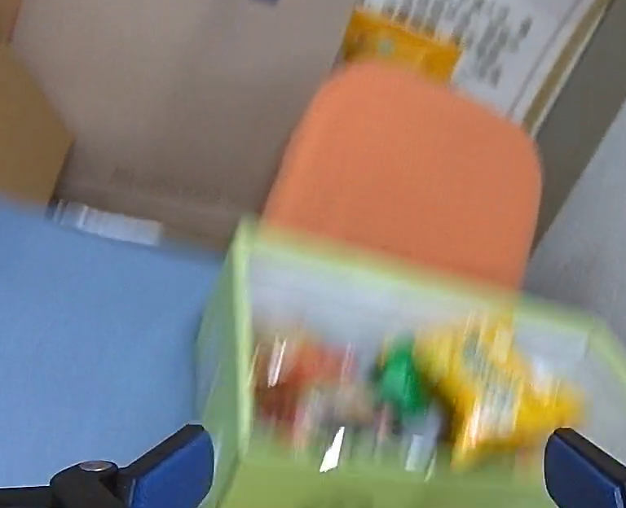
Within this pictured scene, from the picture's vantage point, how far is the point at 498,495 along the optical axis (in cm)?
25.2

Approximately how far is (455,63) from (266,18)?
0.413m

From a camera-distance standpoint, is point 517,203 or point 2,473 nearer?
point 2,473

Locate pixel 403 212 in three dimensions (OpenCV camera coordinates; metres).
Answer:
(0.111, -0.053, 0.754)

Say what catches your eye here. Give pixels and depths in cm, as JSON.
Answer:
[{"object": "light green storage box", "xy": [242, 344], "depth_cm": 26.4}, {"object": "orange chair", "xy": [413, 173], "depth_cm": 74.7}, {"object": "yellow packet", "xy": [495, 385], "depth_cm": 33.7}]

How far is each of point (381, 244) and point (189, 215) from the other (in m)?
0.272

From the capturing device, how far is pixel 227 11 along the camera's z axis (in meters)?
0.725

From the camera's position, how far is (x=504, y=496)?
25.2 cm

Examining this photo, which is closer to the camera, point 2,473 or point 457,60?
point 2,473

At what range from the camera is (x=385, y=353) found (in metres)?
0.384

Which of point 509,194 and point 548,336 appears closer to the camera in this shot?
point 548,336

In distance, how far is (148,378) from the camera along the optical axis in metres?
0.339

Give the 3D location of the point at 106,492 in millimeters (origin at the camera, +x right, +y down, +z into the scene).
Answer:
(-34, 37, 88)

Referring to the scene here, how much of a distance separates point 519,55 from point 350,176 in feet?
1.726

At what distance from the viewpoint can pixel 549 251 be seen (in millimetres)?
1186

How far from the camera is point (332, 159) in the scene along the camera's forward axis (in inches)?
28.22

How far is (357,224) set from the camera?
743mm

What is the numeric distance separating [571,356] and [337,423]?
24.0 centimetres
